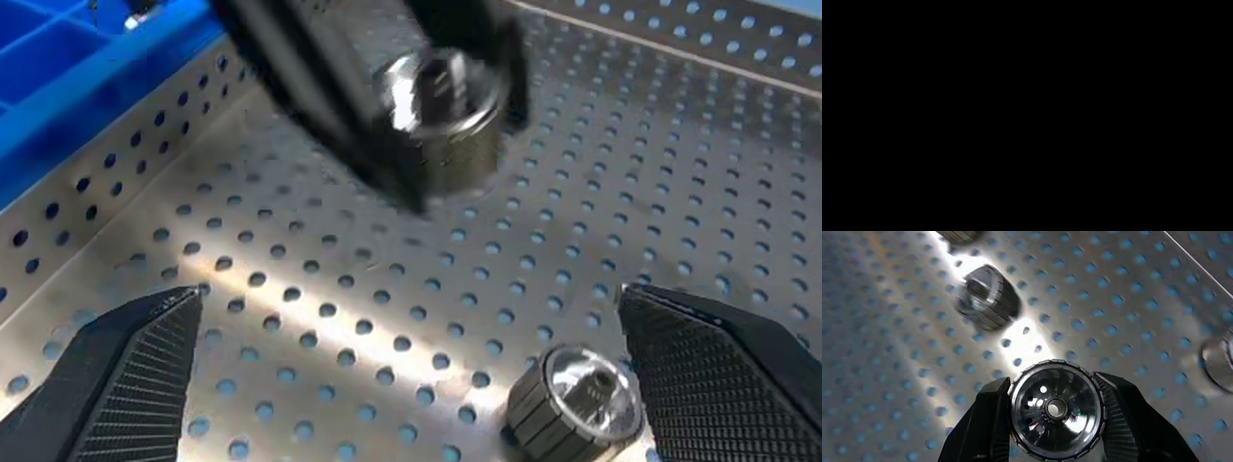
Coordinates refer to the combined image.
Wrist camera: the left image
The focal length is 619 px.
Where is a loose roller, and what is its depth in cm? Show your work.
Pixel: (575, 408)
Edge pixels: (532, 365), (610, 457)
Apparent size = sqrt((610 - 532)^2 + (457 - 365)^2) = 121 px
Physical size ≈ 3.7 cm
Distance = focal length * physical size / apparent size = 619 * 3.7 / 121 = 18.9 cm
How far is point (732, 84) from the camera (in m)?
0.390
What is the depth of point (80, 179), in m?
0.242
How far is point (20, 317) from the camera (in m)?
0.237
